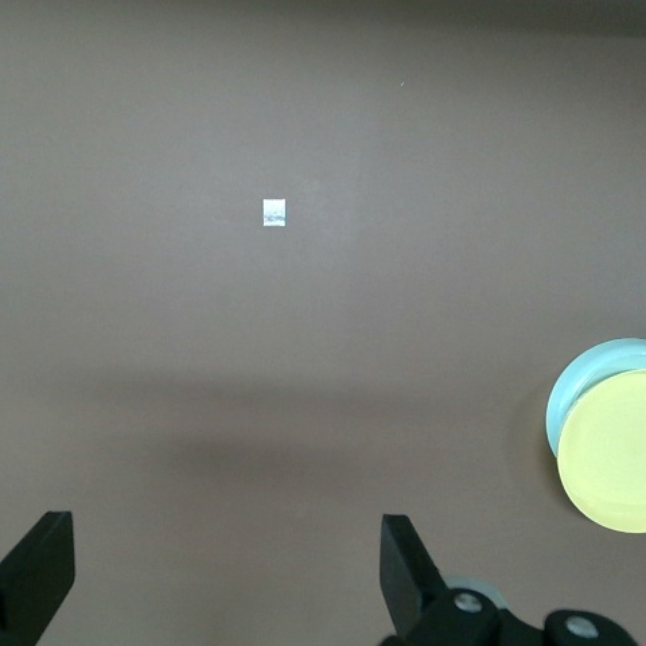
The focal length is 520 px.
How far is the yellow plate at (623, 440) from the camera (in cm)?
58.0
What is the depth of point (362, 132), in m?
0.569
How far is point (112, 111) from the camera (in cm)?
57.1
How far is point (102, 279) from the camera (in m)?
0.589
